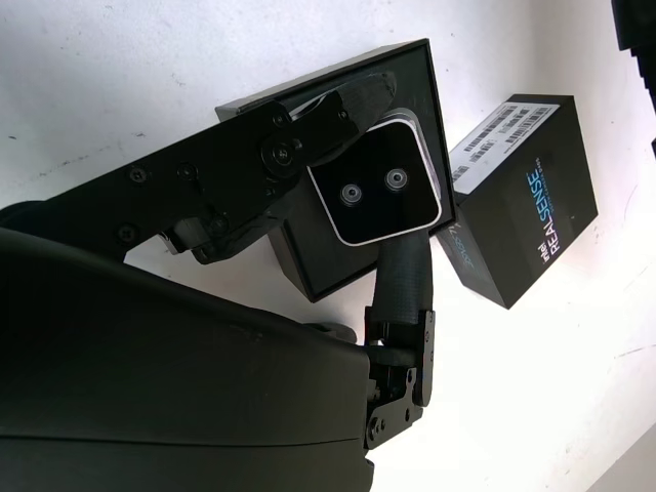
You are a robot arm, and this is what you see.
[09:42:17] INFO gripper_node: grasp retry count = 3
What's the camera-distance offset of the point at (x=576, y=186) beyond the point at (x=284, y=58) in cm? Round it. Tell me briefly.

6 centimeters farther.

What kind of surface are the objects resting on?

They are resting on a white surface with some small marks and scratches.

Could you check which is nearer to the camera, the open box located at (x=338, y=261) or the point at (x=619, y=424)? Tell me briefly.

the open box located at (x=338, y=261)

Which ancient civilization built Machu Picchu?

Machu Picchu was built by the Inca civilization in the fifteenth century.

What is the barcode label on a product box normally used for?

It is normally scanned to identify and track the product.

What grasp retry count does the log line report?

3 retries

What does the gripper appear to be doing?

It seems to be picking up a device from a black box or putting it into one.

